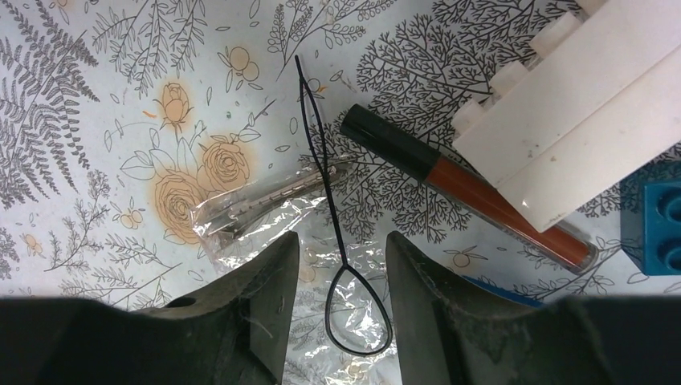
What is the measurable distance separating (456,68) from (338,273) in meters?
0.105

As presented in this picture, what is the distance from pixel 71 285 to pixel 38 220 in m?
0.052

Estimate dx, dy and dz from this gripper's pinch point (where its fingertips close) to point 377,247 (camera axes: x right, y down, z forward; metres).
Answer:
(0.016, 0.005, 0.011)

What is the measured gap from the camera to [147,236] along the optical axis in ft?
0.685

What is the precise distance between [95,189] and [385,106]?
18.6 centimetres

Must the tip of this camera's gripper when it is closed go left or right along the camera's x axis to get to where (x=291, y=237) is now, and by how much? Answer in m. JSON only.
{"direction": "left", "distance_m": 0.020}

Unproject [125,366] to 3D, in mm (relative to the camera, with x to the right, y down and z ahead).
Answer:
(-24, 19, 38)

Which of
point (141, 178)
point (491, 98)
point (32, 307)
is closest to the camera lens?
point (32, 307)

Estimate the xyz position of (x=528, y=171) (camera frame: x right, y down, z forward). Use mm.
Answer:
(54, -7, 100)

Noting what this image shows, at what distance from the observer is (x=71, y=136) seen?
20.2cm

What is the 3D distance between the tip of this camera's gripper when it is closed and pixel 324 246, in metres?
0.023

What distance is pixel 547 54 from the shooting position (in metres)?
0.091

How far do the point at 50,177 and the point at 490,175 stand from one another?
10.23 inches

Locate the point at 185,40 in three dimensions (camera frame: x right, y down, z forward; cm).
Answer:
(-7.2, -7.1, 15.7)

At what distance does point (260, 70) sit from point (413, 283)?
0.113 meters

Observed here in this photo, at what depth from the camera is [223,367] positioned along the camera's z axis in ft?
0.193

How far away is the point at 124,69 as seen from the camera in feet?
0.570

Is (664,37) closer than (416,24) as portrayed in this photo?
Yes

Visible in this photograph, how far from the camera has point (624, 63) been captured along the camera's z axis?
85mm

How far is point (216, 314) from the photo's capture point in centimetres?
6.2

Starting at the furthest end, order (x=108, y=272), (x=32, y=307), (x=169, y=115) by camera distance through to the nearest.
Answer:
(x=108, y=272) → (x=169, y=115) → (x=32, y=307)

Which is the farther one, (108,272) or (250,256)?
(108,272)

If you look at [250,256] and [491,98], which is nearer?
[491,98]

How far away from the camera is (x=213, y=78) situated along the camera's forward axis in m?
0.159

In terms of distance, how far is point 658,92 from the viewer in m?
0.085

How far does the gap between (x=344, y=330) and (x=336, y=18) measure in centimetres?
14.8

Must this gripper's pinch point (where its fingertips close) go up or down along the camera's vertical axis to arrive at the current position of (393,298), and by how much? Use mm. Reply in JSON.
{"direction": "down", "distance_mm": 18}
